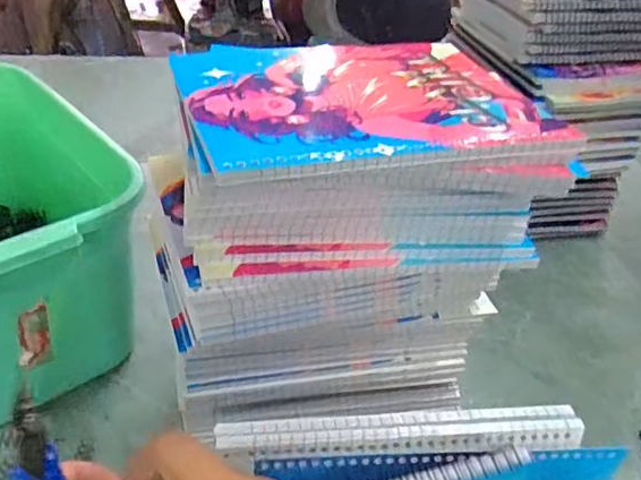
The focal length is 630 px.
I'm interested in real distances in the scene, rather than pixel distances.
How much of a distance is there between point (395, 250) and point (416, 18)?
5.613 ft

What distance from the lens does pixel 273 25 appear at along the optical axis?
272.4 centimetres

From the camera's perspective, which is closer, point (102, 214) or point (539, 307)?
point (102, 214)

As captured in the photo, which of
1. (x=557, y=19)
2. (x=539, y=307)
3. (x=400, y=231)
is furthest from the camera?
(x=539, y=307)

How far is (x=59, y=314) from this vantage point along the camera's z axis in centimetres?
49.4

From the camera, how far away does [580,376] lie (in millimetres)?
620

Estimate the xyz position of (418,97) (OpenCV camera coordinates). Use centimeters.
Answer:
(5.6, -8.2, 36.6)

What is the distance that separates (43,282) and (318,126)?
26.4 cm

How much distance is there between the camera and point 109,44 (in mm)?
2065

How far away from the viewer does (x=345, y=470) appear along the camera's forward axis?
317 mm

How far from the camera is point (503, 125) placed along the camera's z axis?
13.44 inches

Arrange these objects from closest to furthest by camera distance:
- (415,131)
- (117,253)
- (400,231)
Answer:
(415,131), (400,231), (117,253)

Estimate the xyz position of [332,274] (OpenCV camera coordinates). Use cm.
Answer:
(0.6, 1.9, 34.7)

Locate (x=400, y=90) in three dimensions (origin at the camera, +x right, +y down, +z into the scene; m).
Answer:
(0.047, -0.088, 0.371)

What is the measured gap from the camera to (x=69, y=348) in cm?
52.0

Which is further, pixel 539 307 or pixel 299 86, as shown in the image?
pixel 539 307

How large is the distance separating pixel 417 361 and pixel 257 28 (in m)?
2.482

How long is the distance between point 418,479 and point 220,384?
145 mm

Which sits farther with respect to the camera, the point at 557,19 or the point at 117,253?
the point at 557,19

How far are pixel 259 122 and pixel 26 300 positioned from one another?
0.847ft

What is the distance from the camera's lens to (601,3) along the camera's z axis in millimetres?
610

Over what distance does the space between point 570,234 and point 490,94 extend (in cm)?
47.4

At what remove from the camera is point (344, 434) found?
33.1 cm
